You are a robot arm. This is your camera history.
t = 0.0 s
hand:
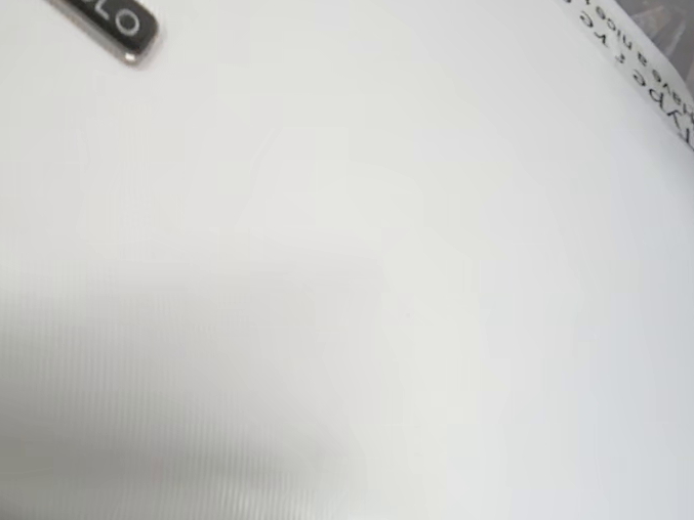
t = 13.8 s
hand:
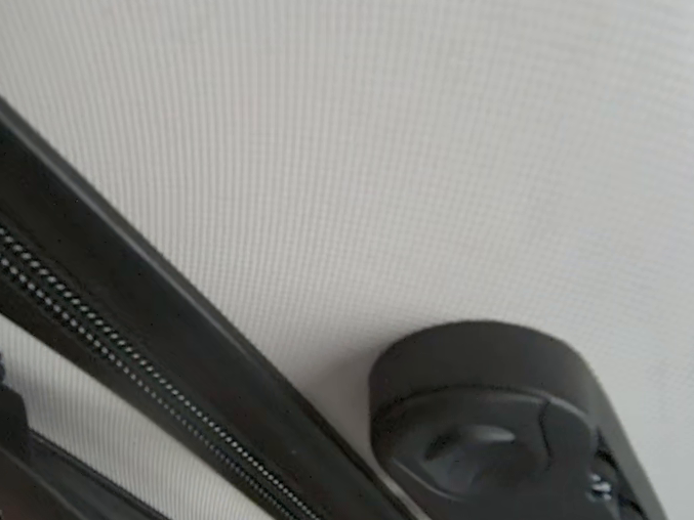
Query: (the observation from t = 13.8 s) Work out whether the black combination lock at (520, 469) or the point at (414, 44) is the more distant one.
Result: The black combination lock at (520, 469)
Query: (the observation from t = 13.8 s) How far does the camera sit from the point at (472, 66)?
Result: 0.073 metres
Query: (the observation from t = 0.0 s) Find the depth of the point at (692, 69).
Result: 0.757 metres
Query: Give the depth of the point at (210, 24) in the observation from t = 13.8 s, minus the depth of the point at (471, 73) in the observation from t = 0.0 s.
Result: -0.162 metres
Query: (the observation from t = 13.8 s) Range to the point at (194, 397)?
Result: 0.095 metres
